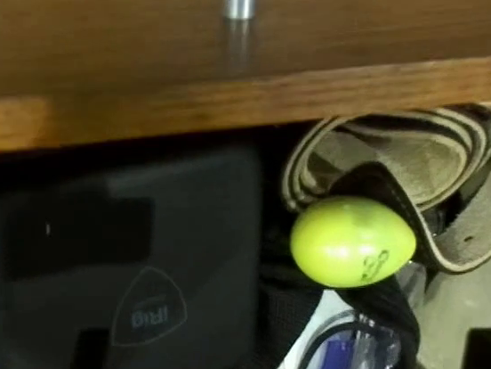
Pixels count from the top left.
A gripper closing on the yellow-green ball needs an opening of about 0.04 m.
Measured along its longest side, the yellow-green ball is about 0.05 m.
